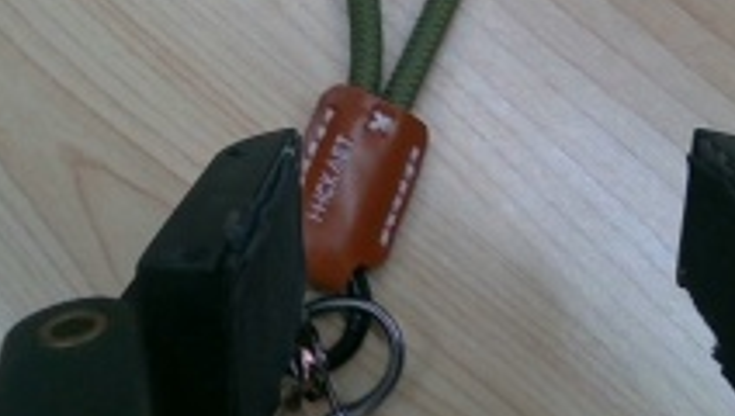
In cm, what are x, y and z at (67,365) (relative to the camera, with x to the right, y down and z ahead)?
(-2.4, 1.3, 6.5)

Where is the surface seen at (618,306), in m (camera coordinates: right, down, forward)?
(0.053, 0.021, 0.157)

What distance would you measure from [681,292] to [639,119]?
3.8cm

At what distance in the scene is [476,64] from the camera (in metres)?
0.167

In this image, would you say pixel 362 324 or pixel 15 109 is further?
pixel 15 109

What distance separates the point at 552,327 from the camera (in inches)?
6.22

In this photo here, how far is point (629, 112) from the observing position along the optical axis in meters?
0.163

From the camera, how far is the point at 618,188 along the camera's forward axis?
161mm

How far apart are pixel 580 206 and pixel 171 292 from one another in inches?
4.36

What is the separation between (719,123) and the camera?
0.161m

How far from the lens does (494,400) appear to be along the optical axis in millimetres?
157

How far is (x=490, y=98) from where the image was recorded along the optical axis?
0.166 meters

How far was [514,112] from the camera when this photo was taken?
0.541ft

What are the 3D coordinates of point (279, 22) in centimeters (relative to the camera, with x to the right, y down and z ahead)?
(-2.0, -4.3, 17.3)

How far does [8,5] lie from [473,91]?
0.111 meters

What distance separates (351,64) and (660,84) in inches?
2.72

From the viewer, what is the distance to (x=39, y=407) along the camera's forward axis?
0.061 meters

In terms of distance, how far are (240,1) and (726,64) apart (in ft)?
0.369

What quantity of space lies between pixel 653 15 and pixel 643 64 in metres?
0.012
